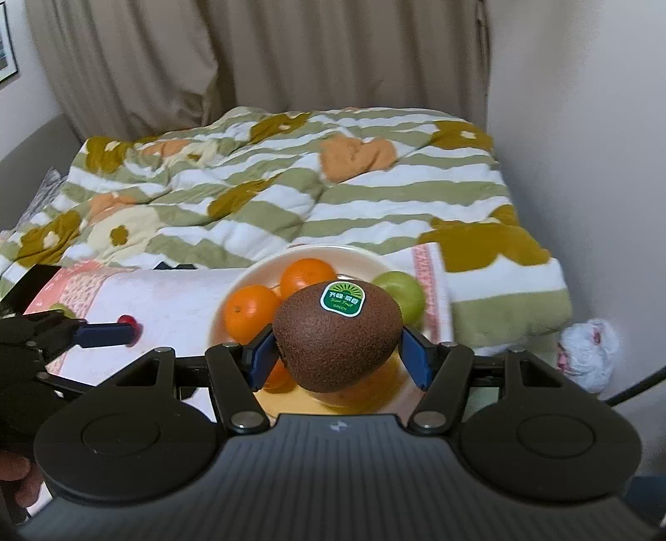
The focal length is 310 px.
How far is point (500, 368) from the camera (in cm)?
8.1
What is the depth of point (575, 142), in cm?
53.8
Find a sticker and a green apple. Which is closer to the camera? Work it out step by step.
Sticker: pixel (341, 297), depth ≈ 12.5 cm
Green apple: pixel (406, 290), depth ≈ 23.0 cm
Compare the depths: 12.5 < 23.0
Closer to the camera: sticker
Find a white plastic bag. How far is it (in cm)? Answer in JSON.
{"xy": [586, 346], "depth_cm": 46.5}
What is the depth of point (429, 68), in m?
1.12
